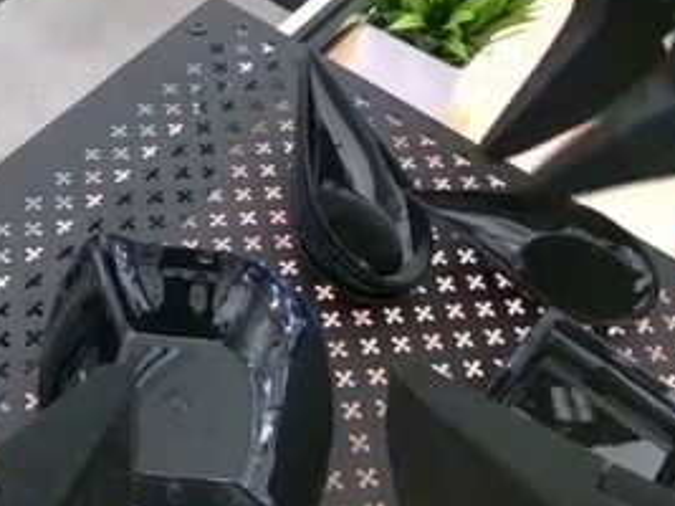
<question>Need to know the nearer one: pixel (648, 249) or pixel (380, 492).</question>
<answer>pixel (380, 492)</answer>
<question>Please report the distance between the lens and the teardrop near (352, 208). Measure in mm.</question>
<answer>289</answer>
<question>How far apart are pixel (552, 231) and the teardrop near (352, 208) in real space, point to point (mm)?</question>
<answer>83</answer>
